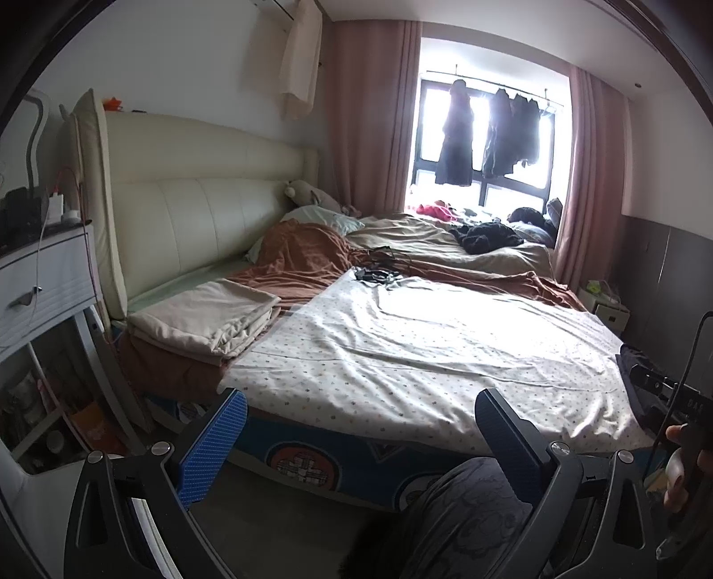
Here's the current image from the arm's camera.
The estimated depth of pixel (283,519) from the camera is 0.47 m.
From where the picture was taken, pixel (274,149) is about 1.30 m away.
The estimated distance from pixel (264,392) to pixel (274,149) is 1.41 m.
